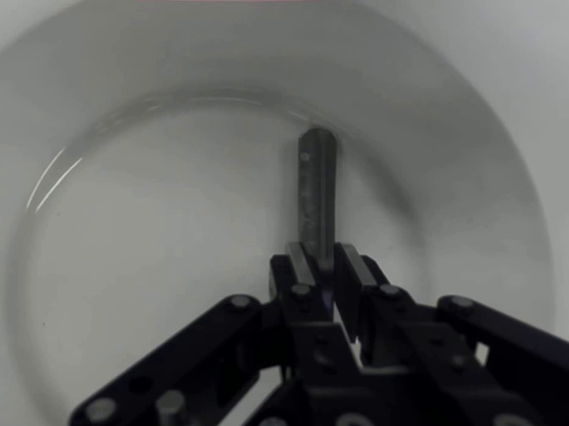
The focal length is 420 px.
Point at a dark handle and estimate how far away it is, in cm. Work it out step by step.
Location: (317, 190)
Opposite edges: (297, 198), (335, 198)
Apparent span = 335 − 297 = 38 px
Real span ≈ 1.5 cm
Distance = focal length × real span ÷ apparent span = 420 × 1.5 ÷ 38 = 16.6 cm
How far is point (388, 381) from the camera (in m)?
0.091
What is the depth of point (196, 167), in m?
0.181
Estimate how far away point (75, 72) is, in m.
0.170
